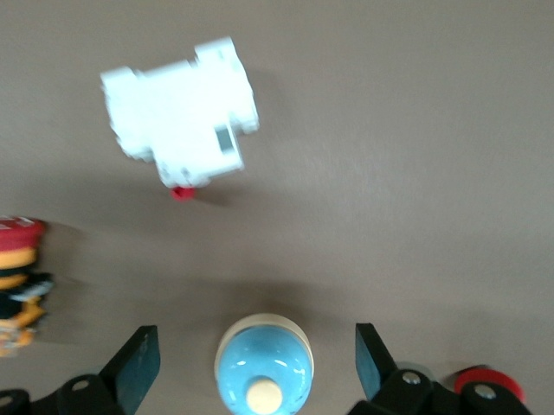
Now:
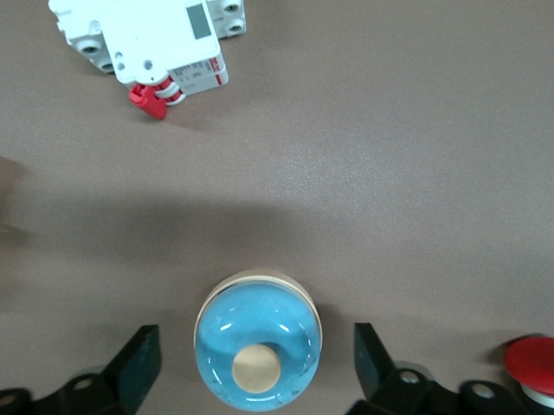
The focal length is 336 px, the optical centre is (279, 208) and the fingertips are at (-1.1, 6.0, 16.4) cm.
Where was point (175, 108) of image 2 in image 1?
[203, 189]
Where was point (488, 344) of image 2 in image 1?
[443, 373]
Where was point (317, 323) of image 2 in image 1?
[309, 355]
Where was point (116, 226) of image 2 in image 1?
[154, 279]
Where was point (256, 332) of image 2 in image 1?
[263, 368]
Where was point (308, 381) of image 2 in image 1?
[302, 404]
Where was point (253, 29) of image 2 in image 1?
[264, 124]
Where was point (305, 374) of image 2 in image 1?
[300, 400]
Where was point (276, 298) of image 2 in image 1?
[278, 341]
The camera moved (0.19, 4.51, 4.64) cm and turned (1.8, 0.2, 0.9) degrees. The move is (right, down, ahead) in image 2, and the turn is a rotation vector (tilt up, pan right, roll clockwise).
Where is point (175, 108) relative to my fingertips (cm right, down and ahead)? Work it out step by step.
In image 1: (203, 189)
Lens distortion: small
Corrected for the turn = (203, 189) rotated by (-1.8, -0.2, -0.9) degrees = (202, 201)
Disparity in y = 201 − 108 = 93 px
Pixels from centre = 201 − 208 = -7 px
Depth = (focal length × move down − pixels from centre × move ahead) / disparity = (336 × 4.51 − (-7) × 4.64) / 93 = (1515.36 − (-32.48)) / 93 = 1547.84 / 93 = 16.6 cm
Right of the camera = (x − centre x) × depth / focal length = (175 − 279) × 16.6 / 336 = -5.1 cm
Down from the camera = (y − centre y) × depth / focal length = (108 − 208) × 16.6 / 336 = -4.9 cm
Offset = (right, down, depth) − fingertips = (-5.1, -4.9, 16.6) − (-1.1, 6.0, 16.4) = (-4.0, -10.9, 0.2) cm
Between the fingers? no
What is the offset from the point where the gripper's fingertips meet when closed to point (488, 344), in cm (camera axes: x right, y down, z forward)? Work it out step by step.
In image 1: (443, 373)
Lens distortion: small
Corrected for the turn = (443, 373) rotated by (-1.8, -0.2, -0.9) degrees = (447, 383)
Disparity in x = 447 − 488 = -41 px
Pixels from centre = 447 − 279 = 168 px
Depth = (focal length × move right − pixels from centre × move ahead) / disparity = (336 × 0.19 − 168 × 4.64) / (-41) = (63.84 − 779.52) / (-41) = -715.68 / (-41) = 17.5 cm
Right of the camera ≈ 11.1 cm
Down from the camera ≈ 7.2 cm
Offset = (right, down, depth) − fingertips = (11.1, 7.2, 17.5) − (-1.1, 6.0, 16.4) = (12.2, 1.2, 1.1) cm
Between the fingers? no
